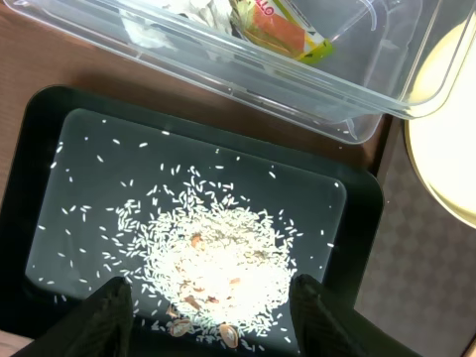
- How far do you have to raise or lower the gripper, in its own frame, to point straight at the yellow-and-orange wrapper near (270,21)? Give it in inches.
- It's 2.9in up.
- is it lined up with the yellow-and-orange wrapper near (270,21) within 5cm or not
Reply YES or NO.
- NO
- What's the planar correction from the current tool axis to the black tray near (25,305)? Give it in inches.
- Move 6.0in to the left and 5.5in down.
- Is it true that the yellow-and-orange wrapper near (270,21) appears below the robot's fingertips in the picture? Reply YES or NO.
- NO.
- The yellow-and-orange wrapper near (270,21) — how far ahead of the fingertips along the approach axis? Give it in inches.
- Still 8.3in.
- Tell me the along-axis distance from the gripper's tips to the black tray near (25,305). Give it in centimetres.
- About 12.1cm, forward only.
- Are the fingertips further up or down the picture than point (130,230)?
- In the picture, the fingertips appear further down.
